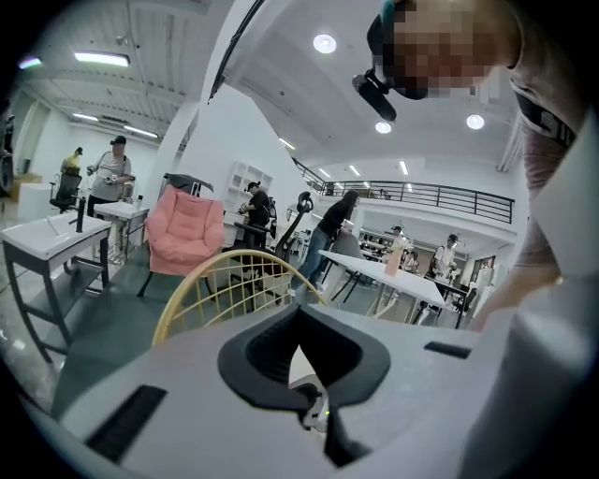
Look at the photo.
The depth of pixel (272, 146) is 3.24 m.
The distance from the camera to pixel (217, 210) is 1.36 m.
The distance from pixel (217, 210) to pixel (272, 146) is 2.78 m.
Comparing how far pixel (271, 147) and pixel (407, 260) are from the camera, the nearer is pixel (271, 147).
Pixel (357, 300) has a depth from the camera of 2.38 m.
